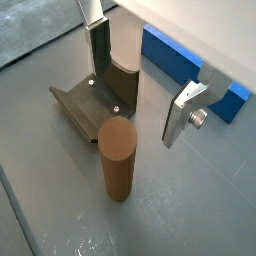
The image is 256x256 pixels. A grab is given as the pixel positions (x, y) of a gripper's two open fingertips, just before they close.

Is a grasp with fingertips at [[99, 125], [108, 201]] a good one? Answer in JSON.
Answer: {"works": true}

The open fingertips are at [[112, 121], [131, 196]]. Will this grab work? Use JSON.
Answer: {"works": true}

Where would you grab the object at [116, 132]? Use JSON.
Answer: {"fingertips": [[91, 157], [144, 154]]}

